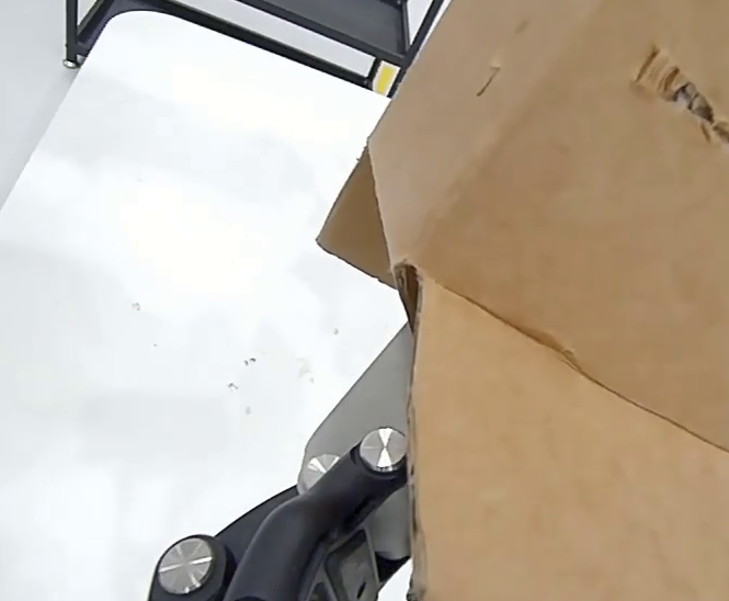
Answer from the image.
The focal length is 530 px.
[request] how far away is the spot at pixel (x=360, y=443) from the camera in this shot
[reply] 91 mm.
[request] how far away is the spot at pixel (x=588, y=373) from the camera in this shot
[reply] 72 mm.
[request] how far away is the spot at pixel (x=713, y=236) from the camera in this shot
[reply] 65 mm.
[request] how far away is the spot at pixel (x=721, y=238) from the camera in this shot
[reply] 65 mm.
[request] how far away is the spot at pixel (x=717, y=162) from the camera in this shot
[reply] 62 mm.
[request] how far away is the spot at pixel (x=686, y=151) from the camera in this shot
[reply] 61 mm.
